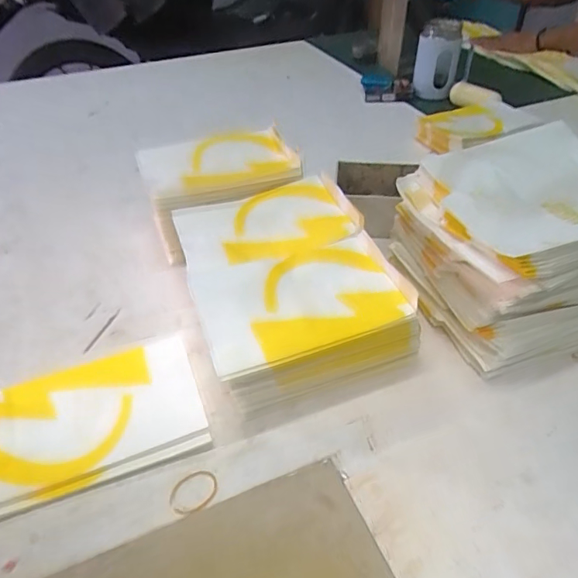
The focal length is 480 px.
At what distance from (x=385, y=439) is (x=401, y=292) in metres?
0.13

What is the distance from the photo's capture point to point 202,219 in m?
0.52

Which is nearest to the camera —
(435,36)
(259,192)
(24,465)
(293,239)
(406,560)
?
(406,560)

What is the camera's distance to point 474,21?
45.56 inches

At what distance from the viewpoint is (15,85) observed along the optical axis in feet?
3.29

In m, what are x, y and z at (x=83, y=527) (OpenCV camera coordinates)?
(-0.153, 0.177, 0.354)

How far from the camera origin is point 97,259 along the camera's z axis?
61.0 cm

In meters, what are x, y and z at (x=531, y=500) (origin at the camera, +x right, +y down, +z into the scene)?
(0.184, 0.160, 0.362)

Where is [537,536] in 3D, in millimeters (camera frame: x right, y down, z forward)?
(179, 178, 342)

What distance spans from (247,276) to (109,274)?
0.758 ft

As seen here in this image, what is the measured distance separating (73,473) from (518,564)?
0.33 metres

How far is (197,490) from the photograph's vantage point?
37.4 cm

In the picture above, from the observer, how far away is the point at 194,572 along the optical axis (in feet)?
1.07

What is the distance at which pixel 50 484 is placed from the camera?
1.208ft

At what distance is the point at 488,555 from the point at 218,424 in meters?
0.23

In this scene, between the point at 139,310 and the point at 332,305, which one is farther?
the point at 139,310

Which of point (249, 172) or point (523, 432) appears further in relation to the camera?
point (249, 172)

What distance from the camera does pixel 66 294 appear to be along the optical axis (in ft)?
1.75

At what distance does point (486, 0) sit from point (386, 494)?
48.13 inches

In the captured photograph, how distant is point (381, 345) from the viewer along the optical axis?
419mm

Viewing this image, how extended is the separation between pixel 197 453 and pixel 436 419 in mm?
208

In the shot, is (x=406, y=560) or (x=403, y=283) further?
(x=403, y=283)

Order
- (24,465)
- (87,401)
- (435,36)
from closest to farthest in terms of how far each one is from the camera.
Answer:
(24,465)
(87,401)
(435,36)
